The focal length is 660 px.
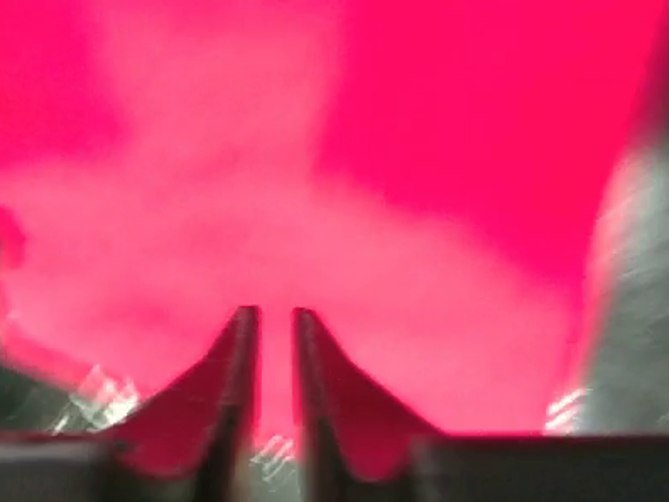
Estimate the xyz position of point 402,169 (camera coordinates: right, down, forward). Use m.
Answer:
(0.017, -0.021, 0.174)

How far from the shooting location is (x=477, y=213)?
6.77 inches

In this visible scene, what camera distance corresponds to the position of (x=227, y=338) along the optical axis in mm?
119

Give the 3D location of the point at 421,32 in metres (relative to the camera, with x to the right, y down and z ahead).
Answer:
(0.020, -0.051, 0.155)

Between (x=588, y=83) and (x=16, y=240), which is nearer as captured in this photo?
(x=588, y=83)

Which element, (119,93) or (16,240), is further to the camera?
(16,240)

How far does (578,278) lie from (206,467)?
135mm

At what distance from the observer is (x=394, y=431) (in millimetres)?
80

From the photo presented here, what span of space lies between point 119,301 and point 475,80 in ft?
0.531

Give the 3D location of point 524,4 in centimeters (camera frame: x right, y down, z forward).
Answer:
(4.1, -5.3, 14.4)

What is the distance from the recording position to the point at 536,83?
0.151 metres

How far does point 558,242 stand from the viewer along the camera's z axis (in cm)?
17.0

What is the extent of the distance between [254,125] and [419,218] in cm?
5.3

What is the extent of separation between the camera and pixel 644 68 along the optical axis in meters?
0.144

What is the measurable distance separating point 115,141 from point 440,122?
0.108 metres

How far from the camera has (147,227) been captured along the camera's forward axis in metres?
0.224

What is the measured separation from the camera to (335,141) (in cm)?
17.8

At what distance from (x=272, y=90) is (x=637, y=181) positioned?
0.094 m

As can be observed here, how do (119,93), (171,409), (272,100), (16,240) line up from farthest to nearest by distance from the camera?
(16,240) → (119,93) → (272,100) → (171,409)

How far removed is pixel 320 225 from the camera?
194 mm

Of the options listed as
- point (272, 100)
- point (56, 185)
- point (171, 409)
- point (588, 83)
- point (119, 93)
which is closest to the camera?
point (171, 409)

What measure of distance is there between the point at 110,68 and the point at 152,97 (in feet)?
0.053

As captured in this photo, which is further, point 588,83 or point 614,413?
point 614,413
